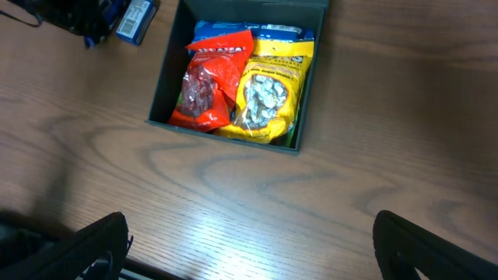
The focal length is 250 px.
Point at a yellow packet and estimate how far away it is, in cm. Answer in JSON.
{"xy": [274, 75], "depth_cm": 32.0}
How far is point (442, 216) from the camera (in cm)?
32.3
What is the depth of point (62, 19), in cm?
34.6
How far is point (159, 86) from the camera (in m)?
0.346
